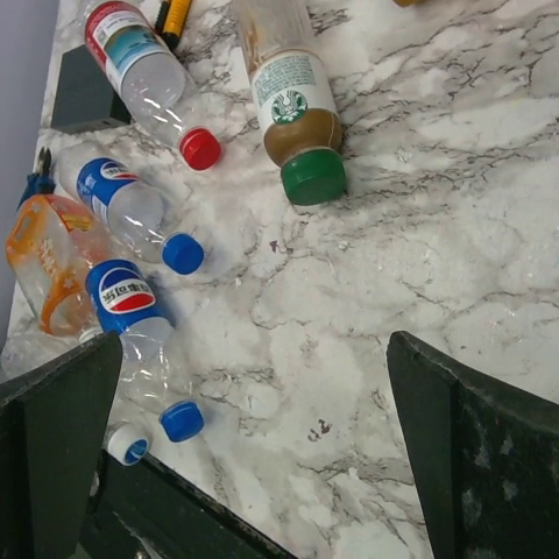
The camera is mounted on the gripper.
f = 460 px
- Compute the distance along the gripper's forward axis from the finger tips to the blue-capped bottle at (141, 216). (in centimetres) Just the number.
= 21.5
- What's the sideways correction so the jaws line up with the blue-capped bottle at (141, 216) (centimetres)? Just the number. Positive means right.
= -10.3
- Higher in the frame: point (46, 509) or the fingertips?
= the fingertips
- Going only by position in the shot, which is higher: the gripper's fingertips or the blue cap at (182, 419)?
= the gripper's fingertips
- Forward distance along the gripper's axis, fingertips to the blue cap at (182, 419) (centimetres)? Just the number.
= 6.4
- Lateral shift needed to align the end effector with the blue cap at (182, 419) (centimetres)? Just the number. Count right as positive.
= -6.1
